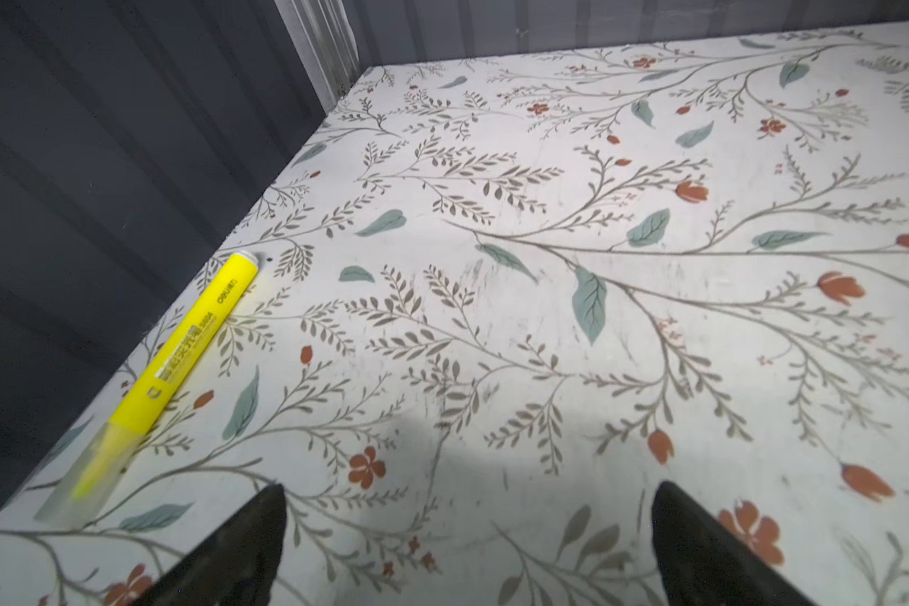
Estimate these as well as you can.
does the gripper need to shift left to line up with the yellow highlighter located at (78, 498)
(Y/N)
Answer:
Y
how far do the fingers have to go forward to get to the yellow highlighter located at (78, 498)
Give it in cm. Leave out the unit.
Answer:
3.6
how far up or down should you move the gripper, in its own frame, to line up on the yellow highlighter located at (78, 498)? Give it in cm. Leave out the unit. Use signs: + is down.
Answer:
4.8
